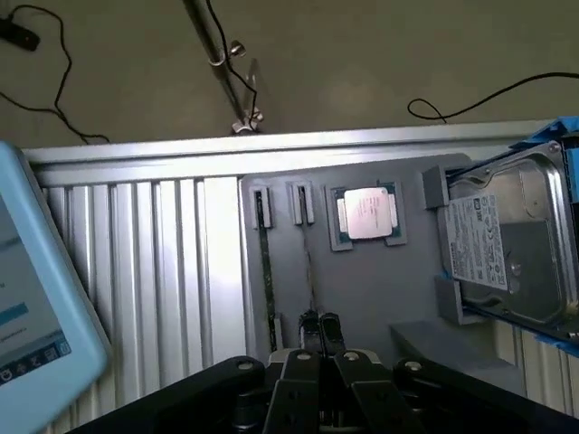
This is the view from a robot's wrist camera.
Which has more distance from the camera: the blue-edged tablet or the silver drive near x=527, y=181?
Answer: In terms of distance to the camera, between the silver drive near x=527, y=181 and the blue-edged tablet the larger belongs to the blue-edged tablet.
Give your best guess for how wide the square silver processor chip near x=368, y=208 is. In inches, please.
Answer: In reality, the square silver processor chip near x=368, y=208 is 1.6 inches wide.
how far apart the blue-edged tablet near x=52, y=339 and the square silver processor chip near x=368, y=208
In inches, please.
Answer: The 3D distance between the blue-edged tablet near x=52, y=339 and the square silver processor chip near x=368, y=208 comes to 10.8 inches.
